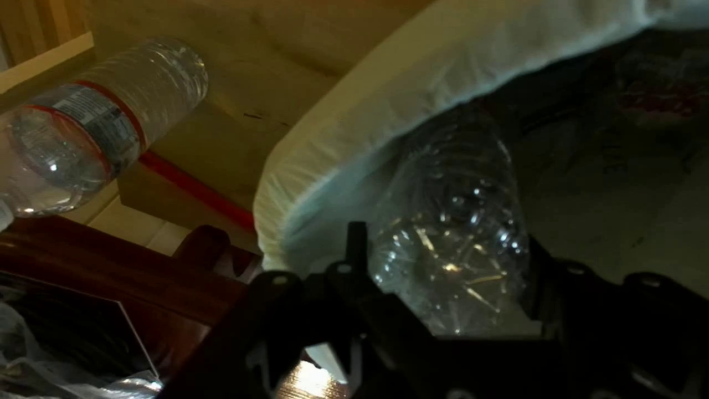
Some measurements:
Of the spot at (515, 42) and the spot at (71, 377), the shallower in depth is the spot at (515, 42).
The nearer to the camera, of the spot at (118, 62) and the spot at (189, 262), is the spot at (118, 62).
Checking the spot at (13, 22) against the spot at (15, 368), the farther from the camera turns out to be the spot at (13, 22).
The distance from the camera to the spot at (580, 168) comes out to 25.8 cm.
From the spot at (71, 377) to the spot at (515, 42) it is 35.8 cm.
